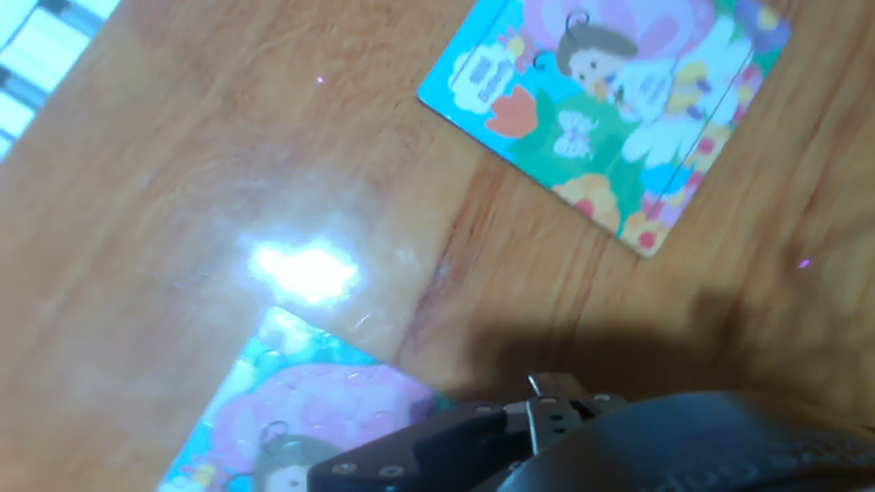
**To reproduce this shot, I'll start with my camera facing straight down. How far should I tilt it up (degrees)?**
7°

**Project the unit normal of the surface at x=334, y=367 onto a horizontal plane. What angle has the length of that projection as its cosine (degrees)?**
88°

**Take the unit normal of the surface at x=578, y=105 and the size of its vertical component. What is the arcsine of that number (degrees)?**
89°

